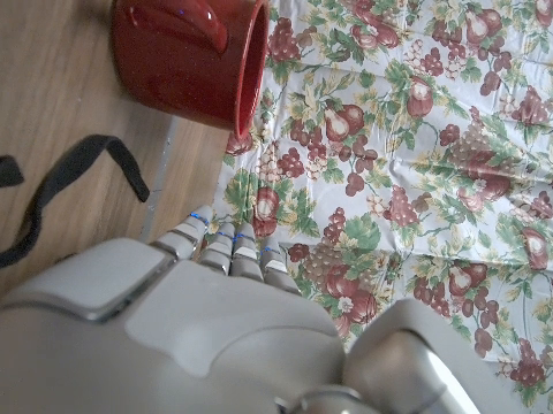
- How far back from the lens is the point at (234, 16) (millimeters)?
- 151mm
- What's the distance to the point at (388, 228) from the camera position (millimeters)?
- 527mm
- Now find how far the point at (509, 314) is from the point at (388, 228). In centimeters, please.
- 33.5cm
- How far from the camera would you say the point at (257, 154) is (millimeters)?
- 540mm
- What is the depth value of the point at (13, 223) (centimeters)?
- 12.2cm
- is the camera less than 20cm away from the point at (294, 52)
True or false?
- False
